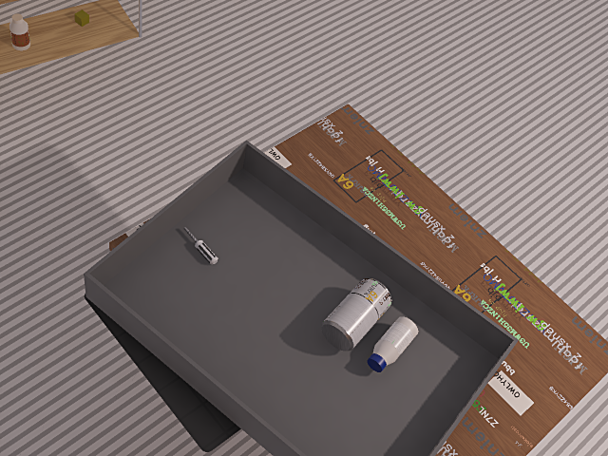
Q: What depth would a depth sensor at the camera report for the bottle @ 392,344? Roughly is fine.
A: 5 ft.
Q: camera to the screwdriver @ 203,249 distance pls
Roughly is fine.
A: 5 ft.
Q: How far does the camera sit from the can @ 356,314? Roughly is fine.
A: 5 ft.
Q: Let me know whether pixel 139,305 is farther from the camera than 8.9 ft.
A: No.
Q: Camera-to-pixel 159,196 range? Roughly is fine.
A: 8 ft.
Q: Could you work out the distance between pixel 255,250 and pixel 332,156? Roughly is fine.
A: 1 ft.
